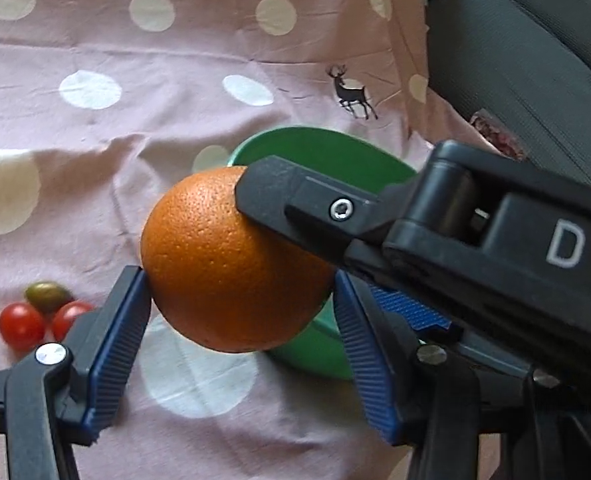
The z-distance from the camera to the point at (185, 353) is two hundred seventeen millimetres.
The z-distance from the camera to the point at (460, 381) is seventy-three millimetres.
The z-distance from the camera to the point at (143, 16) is four hundred fifty-six millimetres.
